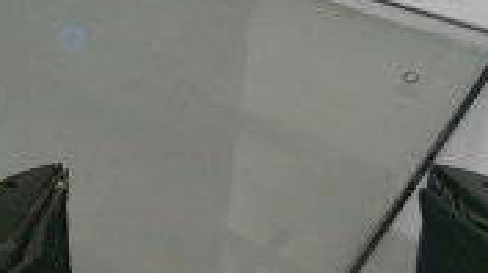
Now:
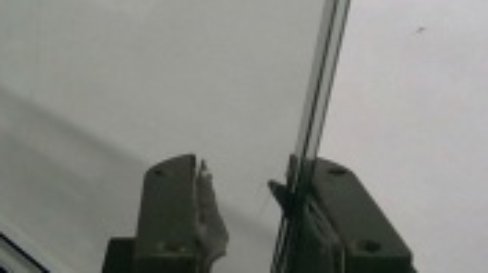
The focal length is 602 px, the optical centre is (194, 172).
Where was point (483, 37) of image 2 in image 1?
out of view
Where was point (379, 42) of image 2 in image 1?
out of view
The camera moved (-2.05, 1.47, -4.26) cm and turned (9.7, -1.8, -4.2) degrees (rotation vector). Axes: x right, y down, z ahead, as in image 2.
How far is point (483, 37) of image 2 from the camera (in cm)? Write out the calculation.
Same point in image 1: out of view, so can't triangulate
Depth by eye ≈ 19.9 cm
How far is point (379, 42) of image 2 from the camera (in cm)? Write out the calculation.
Same point in image 1: out of view, so can't triangulate
Depth by eye ≈ 21.4 cm
